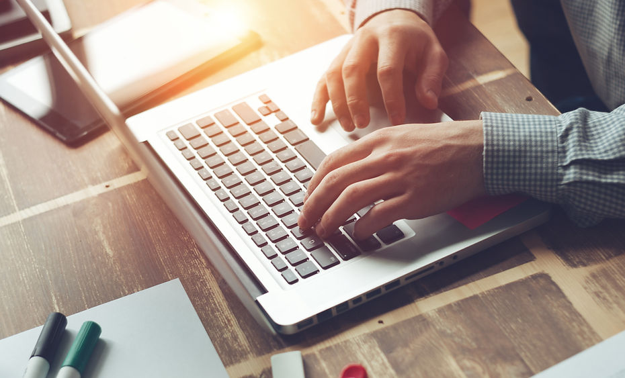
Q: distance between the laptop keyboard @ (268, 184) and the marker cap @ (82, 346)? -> The distance is about 20.6 cm.
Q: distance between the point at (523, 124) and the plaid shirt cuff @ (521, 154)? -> The distance is about 2.8 cm.
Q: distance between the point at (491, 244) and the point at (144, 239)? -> The distance is about 29.7 cm.
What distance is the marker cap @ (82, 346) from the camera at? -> Estimated at 68.5 cm.
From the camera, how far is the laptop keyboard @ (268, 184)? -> Roughly 77.3 cm from the viewpoint.
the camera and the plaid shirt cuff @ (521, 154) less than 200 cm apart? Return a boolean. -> True
